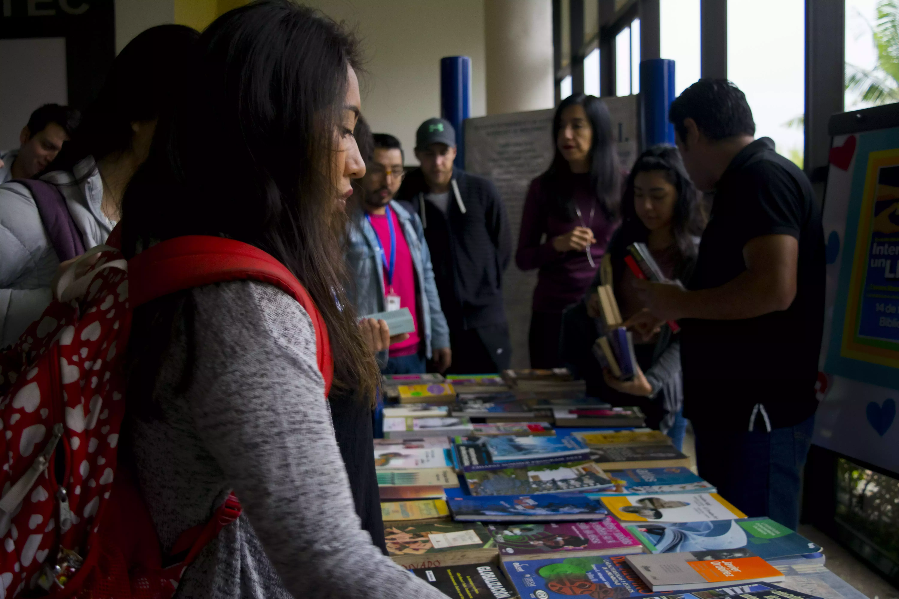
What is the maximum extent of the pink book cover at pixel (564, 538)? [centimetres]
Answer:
24
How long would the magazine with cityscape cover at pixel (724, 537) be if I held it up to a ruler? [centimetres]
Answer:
32
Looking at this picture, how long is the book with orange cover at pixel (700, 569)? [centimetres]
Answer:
24
